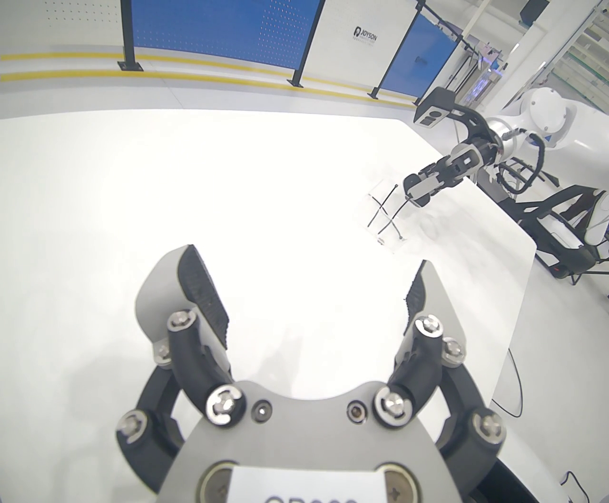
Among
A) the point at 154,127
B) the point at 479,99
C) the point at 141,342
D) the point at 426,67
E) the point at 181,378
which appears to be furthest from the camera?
the point at 479,99

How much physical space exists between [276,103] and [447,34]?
300.7cm

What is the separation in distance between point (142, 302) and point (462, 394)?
11.5cm

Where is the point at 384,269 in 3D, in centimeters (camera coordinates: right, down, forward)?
(10.6, 2.4, 32.2)

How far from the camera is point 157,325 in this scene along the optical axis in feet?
0.255

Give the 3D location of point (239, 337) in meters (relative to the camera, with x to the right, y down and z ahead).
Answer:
(-0.062, 0.076, 0.201)

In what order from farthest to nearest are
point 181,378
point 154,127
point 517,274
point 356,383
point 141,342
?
point 517,274, point 154,127, point 356,383, point 141,342, point 181,378

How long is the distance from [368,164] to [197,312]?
490 millimetres

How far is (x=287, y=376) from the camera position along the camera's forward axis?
0.650 ft

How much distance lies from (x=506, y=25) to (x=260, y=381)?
5.861m

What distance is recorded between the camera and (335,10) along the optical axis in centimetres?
194.0

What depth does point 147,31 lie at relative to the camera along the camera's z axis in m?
1.325

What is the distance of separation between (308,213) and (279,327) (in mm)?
170

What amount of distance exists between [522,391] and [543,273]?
1.445 m

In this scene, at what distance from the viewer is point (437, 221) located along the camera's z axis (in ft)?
1.517

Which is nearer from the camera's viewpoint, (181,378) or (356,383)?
(181,378)

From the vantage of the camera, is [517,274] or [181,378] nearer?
[181,378]

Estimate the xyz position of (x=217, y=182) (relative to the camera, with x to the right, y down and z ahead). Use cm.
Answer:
(-12.1, -9.1, 29.6)

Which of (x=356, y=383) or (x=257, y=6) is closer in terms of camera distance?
(x=356, y=383)

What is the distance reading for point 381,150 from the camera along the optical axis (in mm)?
563

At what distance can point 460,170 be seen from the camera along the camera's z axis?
33.6cm

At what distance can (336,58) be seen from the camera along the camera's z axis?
7.827 feet

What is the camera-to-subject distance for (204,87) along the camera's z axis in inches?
65.28
